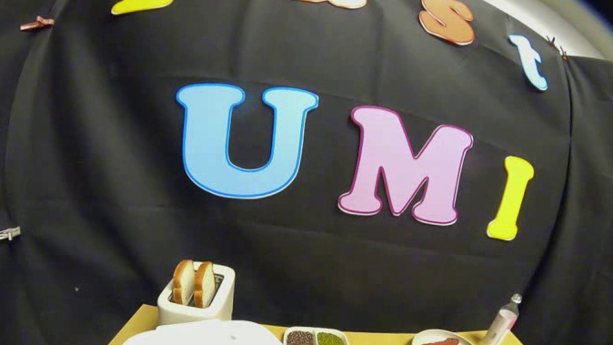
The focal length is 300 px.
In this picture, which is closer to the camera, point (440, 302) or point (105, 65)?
point (105, 65)

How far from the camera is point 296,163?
2.229 feet

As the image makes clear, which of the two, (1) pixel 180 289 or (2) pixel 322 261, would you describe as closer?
(1) pixel 180 289

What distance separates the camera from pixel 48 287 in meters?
0.519

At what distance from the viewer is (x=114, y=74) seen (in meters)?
0.602

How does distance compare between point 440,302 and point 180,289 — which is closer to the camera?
point 180,289

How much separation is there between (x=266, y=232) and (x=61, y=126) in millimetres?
632

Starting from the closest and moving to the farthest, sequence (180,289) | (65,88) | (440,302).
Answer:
(180,289) < (65,88) < (440,302)

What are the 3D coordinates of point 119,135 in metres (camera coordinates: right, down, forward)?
(-0.443, -0.131, 0.607)

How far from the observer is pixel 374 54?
0.700 m

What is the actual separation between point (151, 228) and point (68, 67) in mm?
571

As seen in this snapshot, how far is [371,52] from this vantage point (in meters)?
0.699

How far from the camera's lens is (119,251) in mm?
620

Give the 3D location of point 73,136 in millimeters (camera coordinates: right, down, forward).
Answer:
(-572, -147, 567)

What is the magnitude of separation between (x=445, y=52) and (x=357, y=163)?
0.509 metres

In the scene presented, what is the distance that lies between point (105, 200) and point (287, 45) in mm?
628

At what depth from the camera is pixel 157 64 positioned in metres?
0.620

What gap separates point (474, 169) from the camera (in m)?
0.737

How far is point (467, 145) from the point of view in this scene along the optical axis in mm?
735

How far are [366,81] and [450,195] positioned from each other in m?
0.392

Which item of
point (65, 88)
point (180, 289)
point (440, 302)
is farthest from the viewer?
point (440, 302)

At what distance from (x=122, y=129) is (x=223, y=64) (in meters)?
0.304

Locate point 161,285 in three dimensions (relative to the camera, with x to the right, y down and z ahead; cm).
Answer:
(-37.6, 32.2, 63.3)
